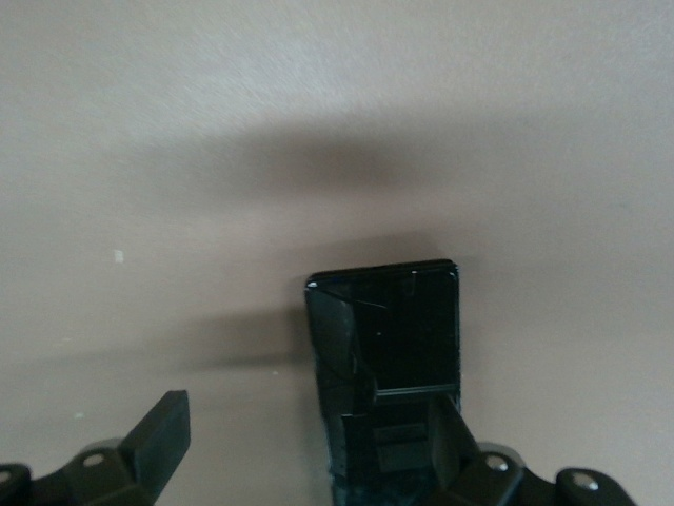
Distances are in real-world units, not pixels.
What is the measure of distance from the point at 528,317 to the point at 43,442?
10.26 inches

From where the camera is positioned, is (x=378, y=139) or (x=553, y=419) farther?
(x=553, y=419)

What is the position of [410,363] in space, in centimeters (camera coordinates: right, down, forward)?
(3.5, 5.3, 20.0)

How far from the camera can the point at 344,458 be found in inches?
8.53

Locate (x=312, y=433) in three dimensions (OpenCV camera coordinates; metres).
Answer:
(-0.015, 0.097, 0.220)

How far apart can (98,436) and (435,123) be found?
0.759 ft

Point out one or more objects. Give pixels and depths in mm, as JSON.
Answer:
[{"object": "phone", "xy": [392, 328], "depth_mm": 195}]

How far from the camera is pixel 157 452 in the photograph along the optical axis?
124mm

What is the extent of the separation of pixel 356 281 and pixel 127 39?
136 mm

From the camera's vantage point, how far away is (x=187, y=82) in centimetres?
16.5

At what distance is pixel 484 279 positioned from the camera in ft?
0.647

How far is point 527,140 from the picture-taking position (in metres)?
0.178

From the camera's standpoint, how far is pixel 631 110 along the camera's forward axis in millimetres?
176

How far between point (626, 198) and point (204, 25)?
0.653ft

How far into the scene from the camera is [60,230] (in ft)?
0.593

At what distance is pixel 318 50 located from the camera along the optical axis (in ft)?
0.536

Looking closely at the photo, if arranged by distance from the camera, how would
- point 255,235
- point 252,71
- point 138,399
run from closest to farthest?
point 252,71 < point 255,235 < point 138,399

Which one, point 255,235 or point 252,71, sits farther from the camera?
point 255,235
